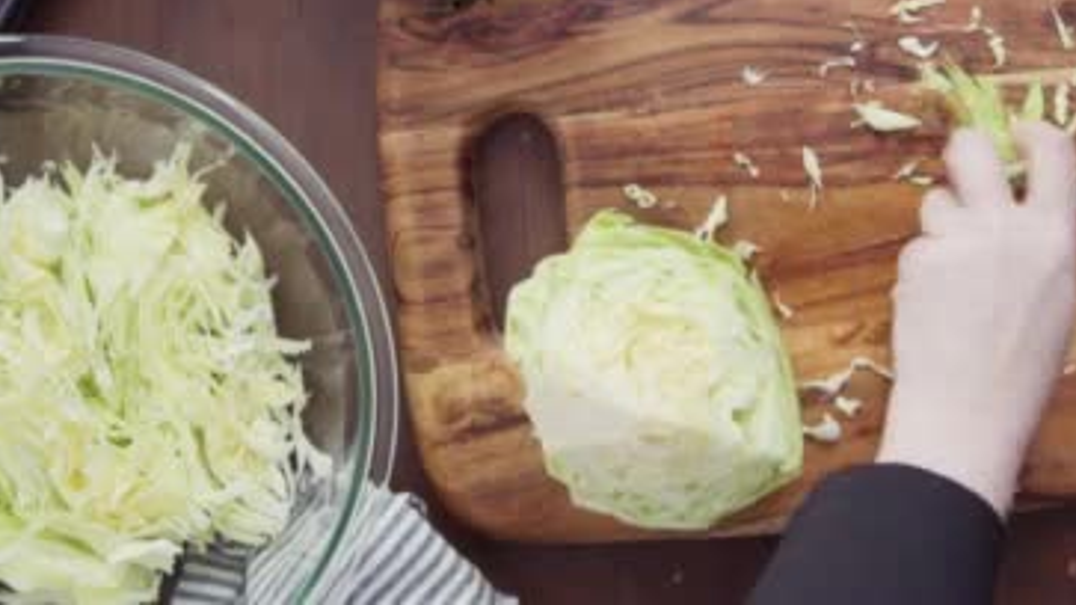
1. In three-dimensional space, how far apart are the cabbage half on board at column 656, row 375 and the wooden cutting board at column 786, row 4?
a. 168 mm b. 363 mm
a
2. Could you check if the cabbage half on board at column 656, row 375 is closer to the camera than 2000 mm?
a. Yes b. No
a
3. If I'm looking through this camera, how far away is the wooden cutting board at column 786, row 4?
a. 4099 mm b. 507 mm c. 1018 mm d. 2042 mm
c
